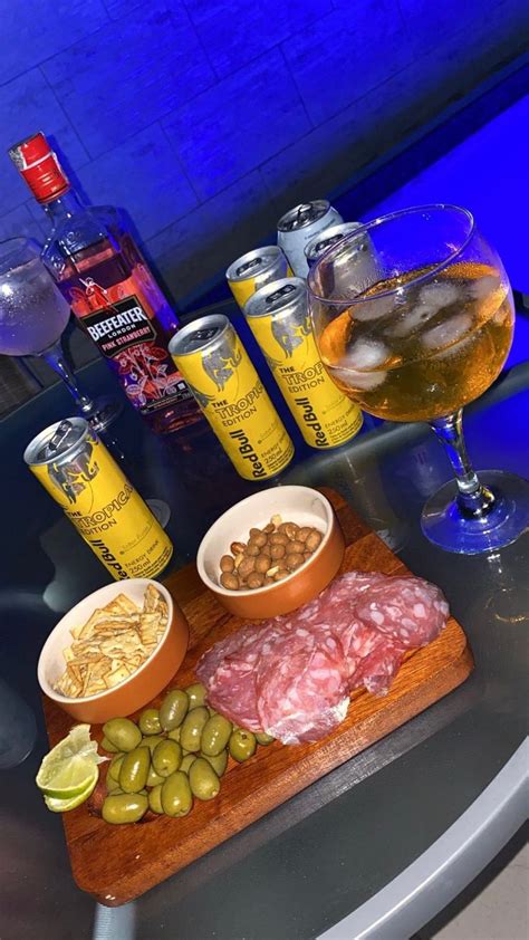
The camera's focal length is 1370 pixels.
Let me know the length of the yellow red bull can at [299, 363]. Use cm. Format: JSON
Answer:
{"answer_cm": 13.0}
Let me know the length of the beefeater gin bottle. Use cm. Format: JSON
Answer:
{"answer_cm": 27.9}
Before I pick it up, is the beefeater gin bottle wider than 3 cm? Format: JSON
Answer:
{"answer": true}
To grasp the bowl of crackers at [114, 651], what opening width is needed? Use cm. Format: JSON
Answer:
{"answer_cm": 10.6}
